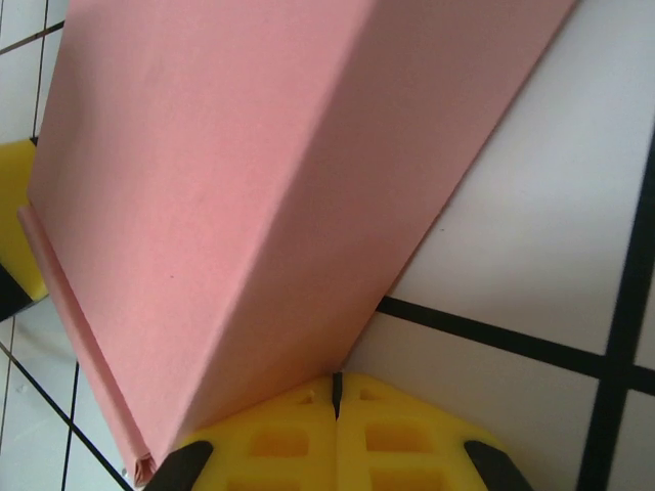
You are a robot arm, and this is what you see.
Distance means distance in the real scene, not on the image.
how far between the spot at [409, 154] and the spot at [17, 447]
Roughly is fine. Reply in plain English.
Somewhere around 12 inches.
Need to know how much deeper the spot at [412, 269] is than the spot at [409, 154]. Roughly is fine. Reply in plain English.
Around 1 inch deeper.
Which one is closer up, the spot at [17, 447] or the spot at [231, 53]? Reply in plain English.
Closer: the spot at [231, 53]
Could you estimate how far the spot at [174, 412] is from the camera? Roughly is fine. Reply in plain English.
Approximately 3 inches.
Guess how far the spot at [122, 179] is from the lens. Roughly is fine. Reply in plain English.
3 inches.
